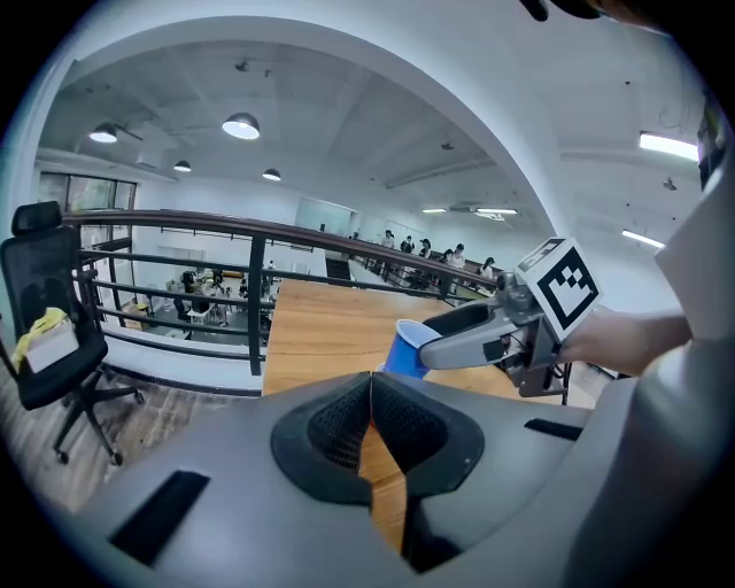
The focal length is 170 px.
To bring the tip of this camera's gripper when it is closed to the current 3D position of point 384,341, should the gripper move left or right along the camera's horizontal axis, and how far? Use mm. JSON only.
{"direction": "right", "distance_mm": 36}

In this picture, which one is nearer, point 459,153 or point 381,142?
point 459,153

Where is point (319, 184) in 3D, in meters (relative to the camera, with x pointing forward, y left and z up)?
(4.945, 1.548, 3.405)

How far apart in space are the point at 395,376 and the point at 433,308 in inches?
34.75

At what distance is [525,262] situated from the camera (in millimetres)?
157

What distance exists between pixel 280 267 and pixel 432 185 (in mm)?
5368

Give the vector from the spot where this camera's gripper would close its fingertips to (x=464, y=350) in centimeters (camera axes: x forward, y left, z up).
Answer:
(3.0, -7.9, -0.1)

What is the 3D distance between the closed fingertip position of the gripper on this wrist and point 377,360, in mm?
291

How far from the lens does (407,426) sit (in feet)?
0.245

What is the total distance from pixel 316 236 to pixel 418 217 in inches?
245.49

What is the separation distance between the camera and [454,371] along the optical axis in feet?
1.321

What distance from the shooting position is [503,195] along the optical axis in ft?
12.186

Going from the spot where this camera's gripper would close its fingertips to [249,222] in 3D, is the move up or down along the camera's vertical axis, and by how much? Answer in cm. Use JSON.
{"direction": "up", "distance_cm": 36.7}

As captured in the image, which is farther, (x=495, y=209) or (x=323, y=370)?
(x=495, y=209)

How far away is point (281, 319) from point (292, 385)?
215 millimetres

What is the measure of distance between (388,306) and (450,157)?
14.836 feet

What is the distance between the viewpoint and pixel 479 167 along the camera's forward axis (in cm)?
308.6

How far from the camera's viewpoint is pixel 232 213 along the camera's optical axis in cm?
435.1

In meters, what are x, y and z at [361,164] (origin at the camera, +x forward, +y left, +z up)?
(4.854, 0.226, 4.040)

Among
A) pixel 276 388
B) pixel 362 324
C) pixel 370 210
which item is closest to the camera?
pixel 276 388

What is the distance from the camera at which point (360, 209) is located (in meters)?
5.665

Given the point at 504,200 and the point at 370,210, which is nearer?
the point at 504,200

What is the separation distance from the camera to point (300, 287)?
66.6cm

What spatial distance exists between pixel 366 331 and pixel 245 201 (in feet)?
20.341

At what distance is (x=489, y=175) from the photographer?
3184 mm

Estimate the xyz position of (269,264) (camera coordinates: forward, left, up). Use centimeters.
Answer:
(474.6, 295.3, 77.0)

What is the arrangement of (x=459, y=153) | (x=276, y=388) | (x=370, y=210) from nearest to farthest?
(x=276, y=388) < (x=459, y=153) < (x=370, y=210)
